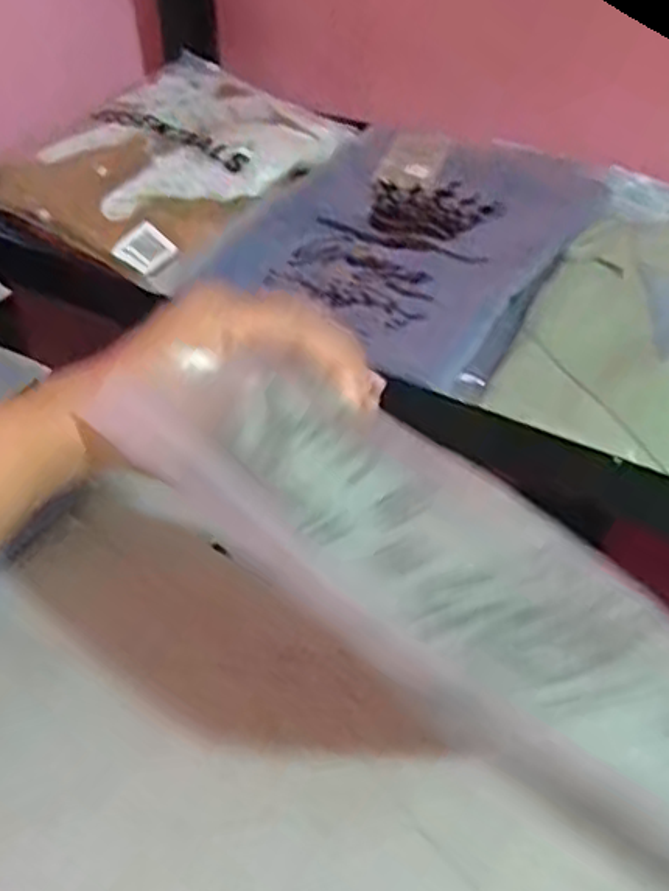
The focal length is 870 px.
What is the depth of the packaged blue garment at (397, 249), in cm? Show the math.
Opposite edges: (239, 221), (506, 355)
Real span ≈ 27.7 cm
Span in the image = √((506 − 239)² + (355 − 221)²) = 299 px
Distance from the camera = focal length × real span ÷ span in the image = 870 × 27.7 ÷ 299 = 80.6 cm
